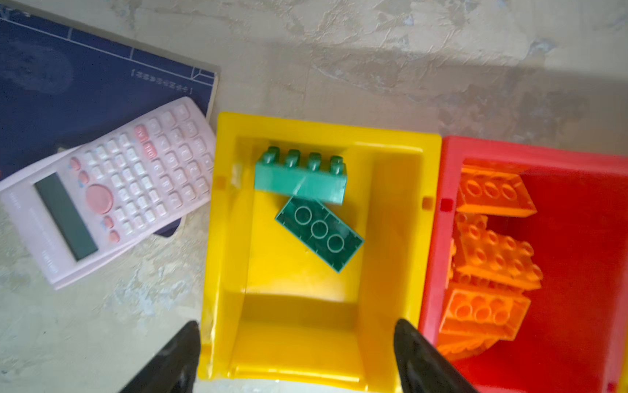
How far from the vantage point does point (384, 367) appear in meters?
0.160

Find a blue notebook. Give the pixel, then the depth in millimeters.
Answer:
[55,92], 176 millimeters

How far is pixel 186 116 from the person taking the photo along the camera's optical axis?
0.176 meters

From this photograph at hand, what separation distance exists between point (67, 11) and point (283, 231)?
9.55 inches

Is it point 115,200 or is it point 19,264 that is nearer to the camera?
point 115,200

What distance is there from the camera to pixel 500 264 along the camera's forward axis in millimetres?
180

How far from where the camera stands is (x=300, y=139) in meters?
0.130

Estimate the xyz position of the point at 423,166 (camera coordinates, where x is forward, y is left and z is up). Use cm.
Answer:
(13.8, -5.9, 1.5)

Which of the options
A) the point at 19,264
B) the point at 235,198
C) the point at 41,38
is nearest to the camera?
the point at 235,198

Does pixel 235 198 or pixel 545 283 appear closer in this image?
pixel 235 198

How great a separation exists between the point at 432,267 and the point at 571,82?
0.211 m

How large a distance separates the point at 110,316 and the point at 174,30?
23.8 centimetres

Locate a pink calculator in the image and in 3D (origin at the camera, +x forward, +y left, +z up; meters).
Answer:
(111, 190), at (0.173, 0.152, 0.004)

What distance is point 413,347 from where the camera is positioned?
87mm

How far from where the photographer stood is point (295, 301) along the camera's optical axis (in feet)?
0.714

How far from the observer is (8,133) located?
174 millimetres

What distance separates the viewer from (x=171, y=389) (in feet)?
0.224

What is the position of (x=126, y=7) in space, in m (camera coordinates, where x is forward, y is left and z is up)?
(0.184, 0.153, 0.143)

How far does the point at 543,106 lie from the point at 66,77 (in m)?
0.392
